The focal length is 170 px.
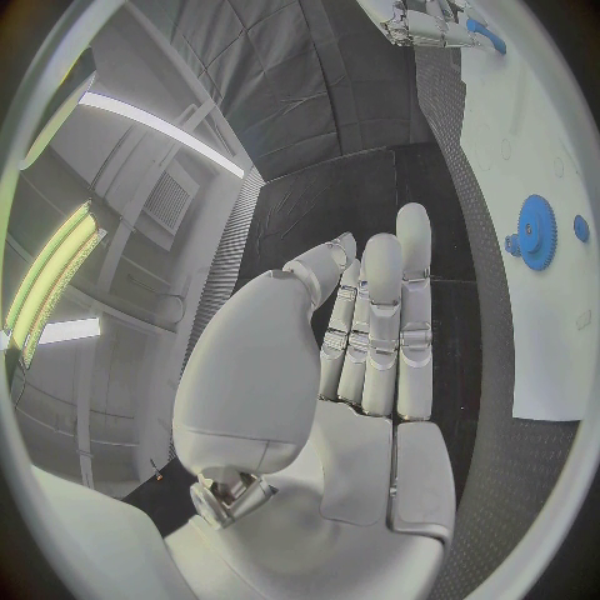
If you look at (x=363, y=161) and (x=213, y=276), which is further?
(x=213, y=276)

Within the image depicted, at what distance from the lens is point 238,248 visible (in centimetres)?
117.4

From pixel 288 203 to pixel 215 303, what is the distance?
751mm

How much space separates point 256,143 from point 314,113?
0.487 meters

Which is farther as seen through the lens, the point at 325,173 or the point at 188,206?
the point at 188,206

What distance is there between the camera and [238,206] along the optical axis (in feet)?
4.649

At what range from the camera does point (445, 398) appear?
476 mm

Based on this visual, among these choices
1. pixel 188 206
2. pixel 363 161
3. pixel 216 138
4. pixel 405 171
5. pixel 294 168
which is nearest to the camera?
pixel 405 171

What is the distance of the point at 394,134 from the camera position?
0.796 m

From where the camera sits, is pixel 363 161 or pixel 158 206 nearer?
pixel 363 161

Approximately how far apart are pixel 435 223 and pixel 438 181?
248 millimetres

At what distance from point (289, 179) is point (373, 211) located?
28.84 inches

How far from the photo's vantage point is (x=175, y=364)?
1.123 meters

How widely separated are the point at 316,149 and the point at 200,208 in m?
1.392

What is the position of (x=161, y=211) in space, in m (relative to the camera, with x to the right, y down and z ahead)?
(-1.416, -0.721, 1.261)

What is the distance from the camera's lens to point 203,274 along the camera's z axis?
1289 mm

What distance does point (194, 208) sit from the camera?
61.28 inches

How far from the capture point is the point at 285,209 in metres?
1.072

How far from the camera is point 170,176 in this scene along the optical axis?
1301mm

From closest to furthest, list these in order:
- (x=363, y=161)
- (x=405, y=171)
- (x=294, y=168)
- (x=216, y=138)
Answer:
(x=405, y=171), (x=363, y=161), (x=294, y=168), (x=216, y=138)

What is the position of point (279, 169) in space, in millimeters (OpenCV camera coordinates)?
(-195, -874, 1232)

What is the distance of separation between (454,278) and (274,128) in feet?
4.290

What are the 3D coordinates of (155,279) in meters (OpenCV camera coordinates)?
(-1.422, -0.171, 1.265)
